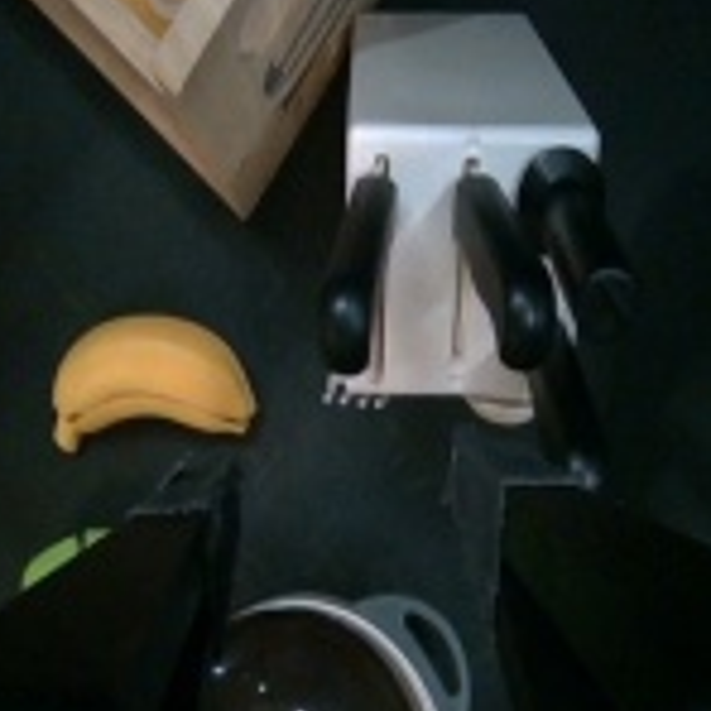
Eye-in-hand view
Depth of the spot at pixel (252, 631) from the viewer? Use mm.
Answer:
270 mm
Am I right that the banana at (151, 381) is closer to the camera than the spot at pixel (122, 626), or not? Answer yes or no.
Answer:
no
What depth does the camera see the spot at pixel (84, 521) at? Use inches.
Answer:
13.1 in
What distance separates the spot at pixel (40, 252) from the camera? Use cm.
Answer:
34.4 cm
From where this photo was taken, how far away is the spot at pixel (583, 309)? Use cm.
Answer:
16.6 cm
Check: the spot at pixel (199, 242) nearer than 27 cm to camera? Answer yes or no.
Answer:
no
